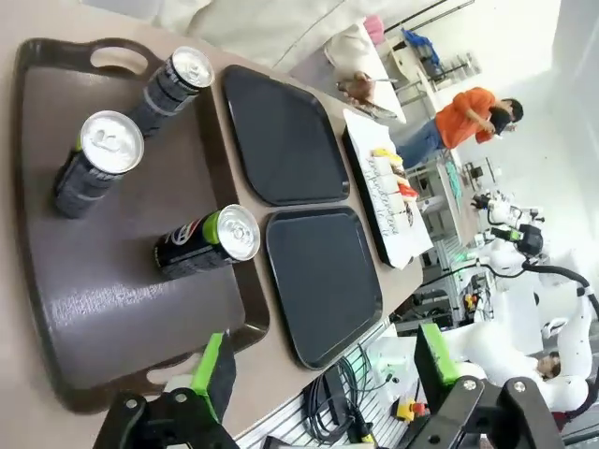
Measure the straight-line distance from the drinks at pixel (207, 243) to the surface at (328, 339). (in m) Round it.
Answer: 0.4
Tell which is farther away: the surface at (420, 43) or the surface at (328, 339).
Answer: surface at (420, 43)
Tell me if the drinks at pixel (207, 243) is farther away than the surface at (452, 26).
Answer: No.
